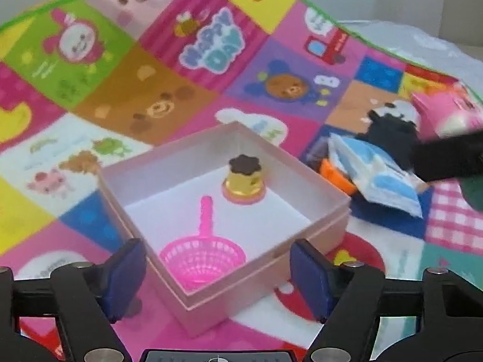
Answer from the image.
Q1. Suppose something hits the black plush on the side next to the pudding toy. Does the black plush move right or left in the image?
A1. right

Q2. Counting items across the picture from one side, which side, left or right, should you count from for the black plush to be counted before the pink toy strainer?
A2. right

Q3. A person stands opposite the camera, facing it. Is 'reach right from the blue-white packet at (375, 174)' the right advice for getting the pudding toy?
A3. yes

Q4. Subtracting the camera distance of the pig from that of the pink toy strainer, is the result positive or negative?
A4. positive

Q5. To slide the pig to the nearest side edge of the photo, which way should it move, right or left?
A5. right

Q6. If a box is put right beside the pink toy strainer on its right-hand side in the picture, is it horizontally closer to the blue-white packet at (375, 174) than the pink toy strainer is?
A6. yes

